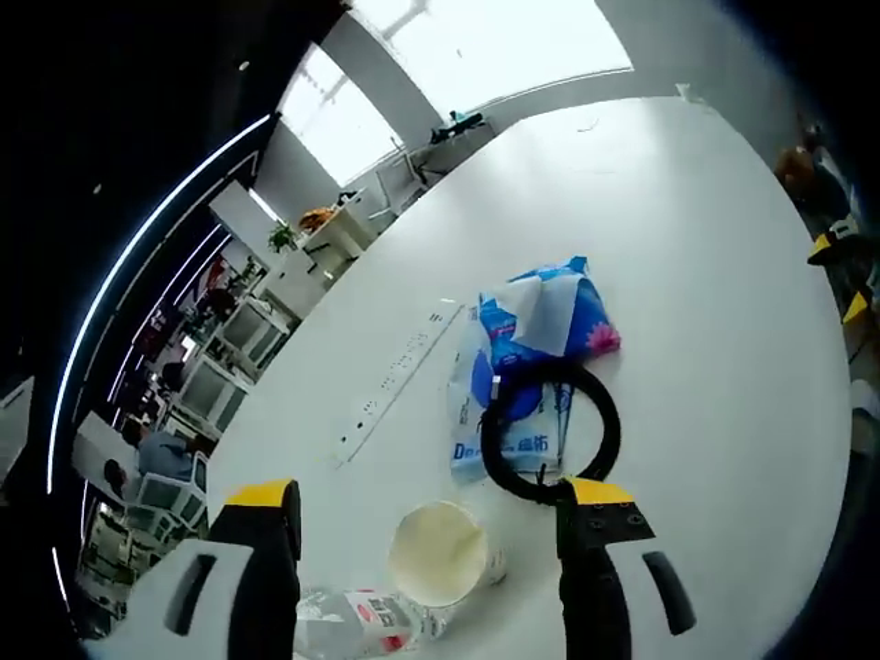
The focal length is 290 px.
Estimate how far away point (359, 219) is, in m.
3.088
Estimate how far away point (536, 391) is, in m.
0.270
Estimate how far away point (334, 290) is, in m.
0.898
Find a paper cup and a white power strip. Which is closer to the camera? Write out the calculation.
Paper cup: at (444, 557), depth ≈ 16.7 cm
White power strip: at (367, 413), depth ≈ 41.3 cm
Comparison: 16.7 < 41.3
Answer: paper cup
